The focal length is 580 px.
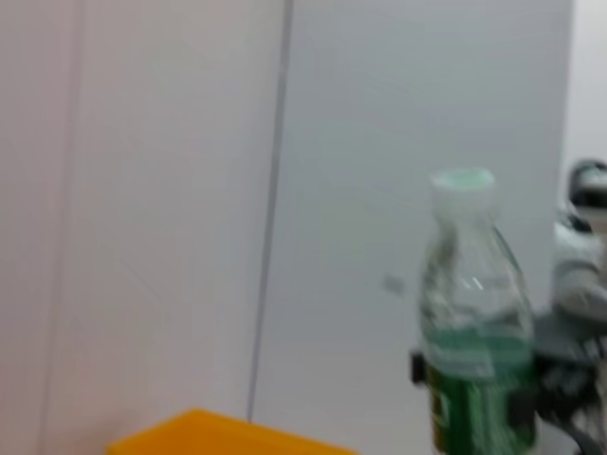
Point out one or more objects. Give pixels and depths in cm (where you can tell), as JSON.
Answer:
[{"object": "yellow trash can", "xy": [209, 431], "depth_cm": 59.3}, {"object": "bottle", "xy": [474, 341]}]

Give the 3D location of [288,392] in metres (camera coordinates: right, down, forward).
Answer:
(-0.012, 0.244, 0.865)

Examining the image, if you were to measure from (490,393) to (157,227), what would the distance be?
0.401 metres

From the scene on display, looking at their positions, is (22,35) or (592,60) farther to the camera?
(592,60)

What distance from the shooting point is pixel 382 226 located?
2.705 ft

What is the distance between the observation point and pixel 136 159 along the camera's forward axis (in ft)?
1.982

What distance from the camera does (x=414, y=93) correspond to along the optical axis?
80.9 cm

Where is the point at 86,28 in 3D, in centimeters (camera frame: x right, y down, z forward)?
(-19.0, -18.2, 52.7)

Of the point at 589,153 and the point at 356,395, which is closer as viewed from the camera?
the point at 356,395

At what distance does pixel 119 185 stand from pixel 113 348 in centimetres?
16.8

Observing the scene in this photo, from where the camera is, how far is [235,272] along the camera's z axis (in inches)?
32.21

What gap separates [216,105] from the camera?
737 millimetres

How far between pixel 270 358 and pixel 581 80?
7.190 feet

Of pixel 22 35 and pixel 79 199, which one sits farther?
pixel 79 199

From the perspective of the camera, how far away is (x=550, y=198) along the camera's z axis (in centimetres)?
75.8

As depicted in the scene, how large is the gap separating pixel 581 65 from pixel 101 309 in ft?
8.105

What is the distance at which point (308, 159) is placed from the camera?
33.68 inches

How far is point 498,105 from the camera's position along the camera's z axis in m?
0.776
